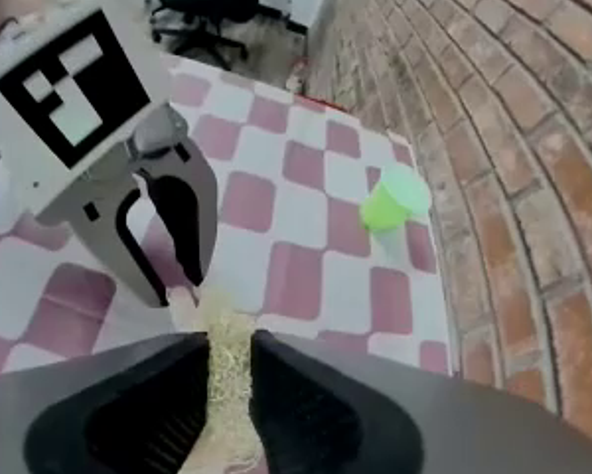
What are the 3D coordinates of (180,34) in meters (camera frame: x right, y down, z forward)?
(-0.754, -1.395, 1.654)

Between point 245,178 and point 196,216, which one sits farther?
point 245,178

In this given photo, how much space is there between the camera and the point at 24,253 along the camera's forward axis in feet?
0.739

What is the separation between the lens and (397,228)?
0.457m

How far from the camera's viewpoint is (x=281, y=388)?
0.313ft

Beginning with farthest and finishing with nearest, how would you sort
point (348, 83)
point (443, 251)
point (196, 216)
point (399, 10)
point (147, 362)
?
1. point (348, 83)
2. point (399, 10)
3. point (443, 251)
4. point (196, 216)
5. point (147, 362)

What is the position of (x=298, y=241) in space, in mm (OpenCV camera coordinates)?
(4, 6, 374)

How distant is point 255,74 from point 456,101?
170.7 centimetres

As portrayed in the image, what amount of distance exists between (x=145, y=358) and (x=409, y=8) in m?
1.004

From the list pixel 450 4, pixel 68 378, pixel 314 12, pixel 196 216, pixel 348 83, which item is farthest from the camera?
pixel 314 12

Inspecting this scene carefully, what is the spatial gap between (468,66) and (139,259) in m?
0.607

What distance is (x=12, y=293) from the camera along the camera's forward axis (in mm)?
207

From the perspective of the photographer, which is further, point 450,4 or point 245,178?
point 450,4

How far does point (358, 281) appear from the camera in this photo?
0.382m

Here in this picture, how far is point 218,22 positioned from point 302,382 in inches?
77.03

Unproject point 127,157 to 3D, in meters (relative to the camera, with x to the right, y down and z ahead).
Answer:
(-0.094, -0.043, 0.145)

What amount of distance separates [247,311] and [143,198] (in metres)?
0.173

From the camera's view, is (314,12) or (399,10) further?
(314,12)

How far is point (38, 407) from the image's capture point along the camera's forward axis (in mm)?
47

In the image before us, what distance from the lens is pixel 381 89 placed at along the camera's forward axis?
0.785m

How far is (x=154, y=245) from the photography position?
294 millimetres

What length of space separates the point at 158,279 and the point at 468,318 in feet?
1.250

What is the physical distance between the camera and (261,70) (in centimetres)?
189.9
